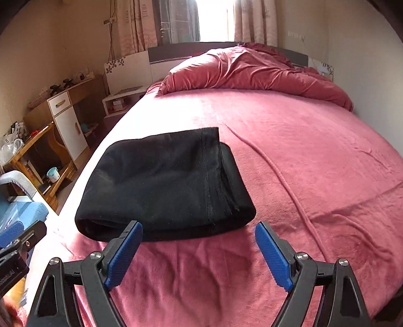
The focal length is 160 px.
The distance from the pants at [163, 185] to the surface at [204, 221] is 9.0 cm.
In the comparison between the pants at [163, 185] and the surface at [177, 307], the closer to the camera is the surface at [177, 307].
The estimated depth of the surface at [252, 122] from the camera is 55.1 cm.
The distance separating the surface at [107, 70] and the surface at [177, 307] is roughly 208.6 cm.
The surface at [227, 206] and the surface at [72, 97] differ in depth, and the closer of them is the surface at [227, 206].
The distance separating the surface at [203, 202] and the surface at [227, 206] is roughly 3.2 cm.
